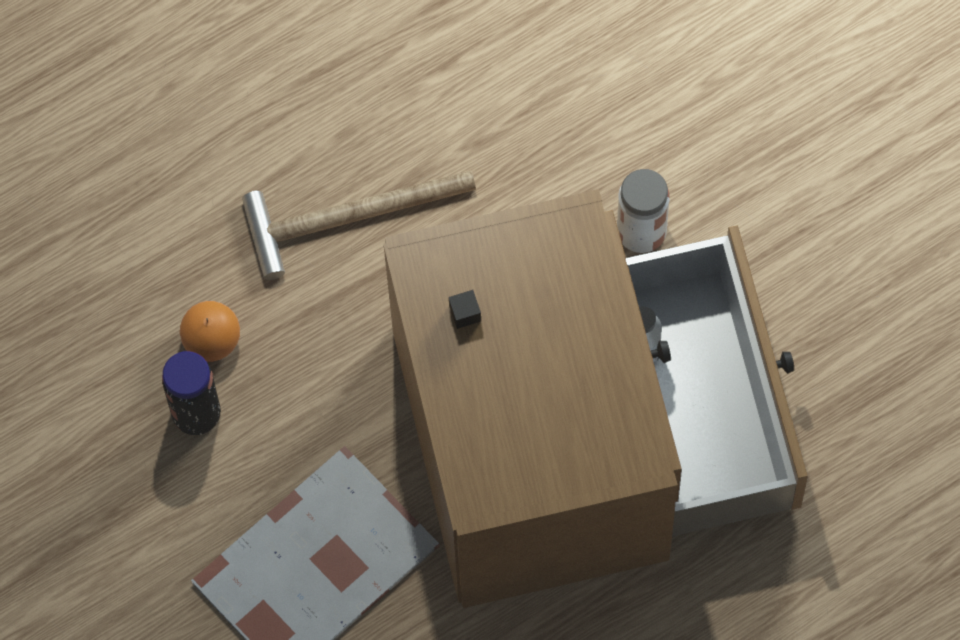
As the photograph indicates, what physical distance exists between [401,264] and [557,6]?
58.2 centimetres

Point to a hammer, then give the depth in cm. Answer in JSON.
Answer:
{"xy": [338, 215], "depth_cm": 478.2}

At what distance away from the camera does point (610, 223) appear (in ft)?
14.746

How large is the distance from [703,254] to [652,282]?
0.085m

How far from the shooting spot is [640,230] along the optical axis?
470.8 cm

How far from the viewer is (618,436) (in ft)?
14.395

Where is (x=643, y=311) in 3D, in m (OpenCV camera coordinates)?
(0.195, -0.010, 4.611)

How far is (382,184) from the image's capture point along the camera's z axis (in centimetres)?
482.2

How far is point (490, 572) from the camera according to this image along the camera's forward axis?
4.518m

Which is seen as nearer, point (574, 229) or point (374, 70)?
point (574, 229)

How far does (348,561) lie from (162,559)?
0.225 meters

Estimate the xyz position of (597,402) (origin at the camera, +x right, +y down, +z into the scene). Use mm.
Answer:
(134, 94, 4402)

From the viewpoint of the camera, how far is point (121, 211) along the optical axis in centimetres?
481.5

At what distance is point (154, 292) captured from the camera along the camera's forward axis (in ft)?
15.674

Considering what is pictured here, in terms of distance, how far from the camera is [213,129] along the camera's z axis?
4851 millimetres

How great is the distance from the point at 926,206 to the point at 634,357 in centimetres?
56.7

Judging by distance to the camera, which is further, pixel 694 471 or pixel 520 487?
pixel 694 471

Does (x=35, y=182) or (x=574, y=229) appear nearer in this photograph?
(x=574, y=229)
